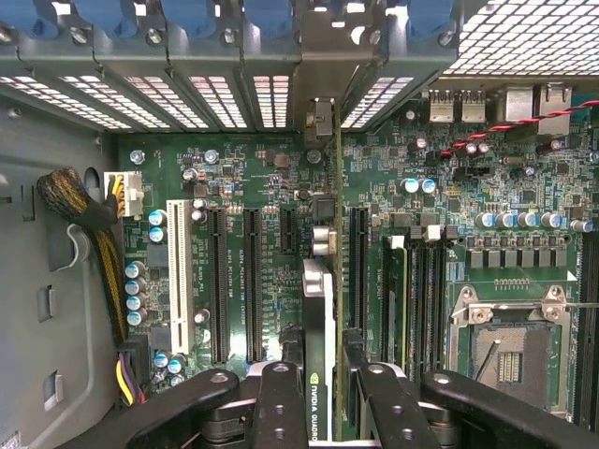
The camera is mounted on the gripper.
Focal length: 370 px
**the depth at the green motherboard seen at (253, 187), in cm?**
21.1 cm

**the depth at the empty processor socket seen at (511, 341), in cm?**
22.3 cm

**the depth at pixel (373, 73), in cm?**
11.4 cm

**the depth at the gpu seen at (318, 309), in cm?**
14.8 cm

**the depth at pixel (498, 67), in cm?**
16.7 cm

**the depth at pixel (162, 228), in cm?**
20.5 cm

